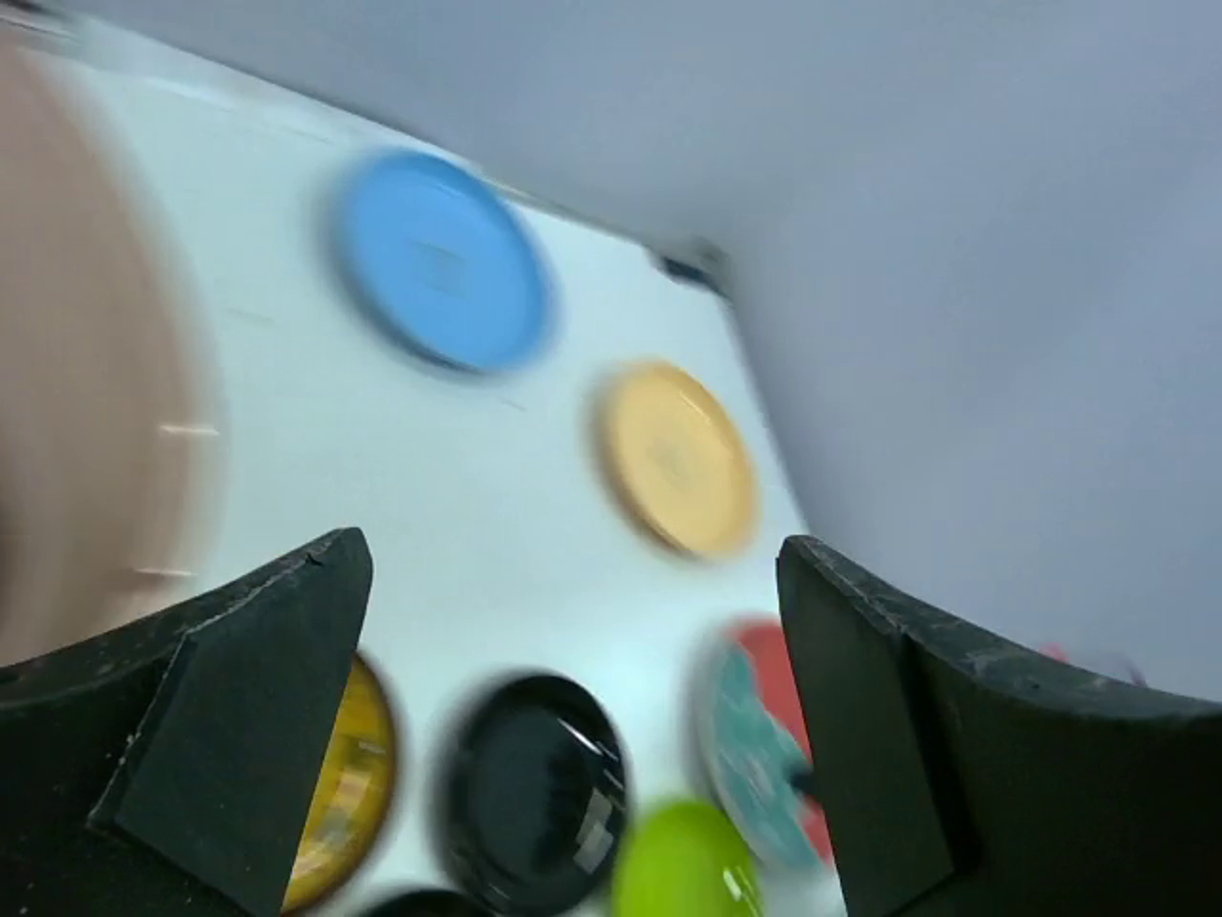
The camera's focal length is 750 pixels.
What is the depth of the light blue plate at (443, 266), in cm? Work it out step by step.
Actual size ≈ 19.5 cm
Opposite edges: (354, 176), (532, 354)
Apparent size = √((532 − 354)² + (354 − 176)²) = 252 px
Distance = focal length × actual size / apparent size = 750 × 19.5 / 252 = 58.0 cm
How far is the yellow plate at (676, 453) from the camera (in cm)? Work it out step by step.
Actual size ≈ 20.2 cm
Opposite edges: (631, 369), (724, 555)
Apparent size = √((724 − 631)² + (555 − 369)²) = 208 px
Distance = focal length × actual size / apparent size = 750 × 20.2 / 208 = 72.8 cm
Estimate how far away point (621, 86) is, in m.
0.684
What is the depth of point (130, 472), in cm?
39.8
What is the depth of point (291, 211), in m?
0.538
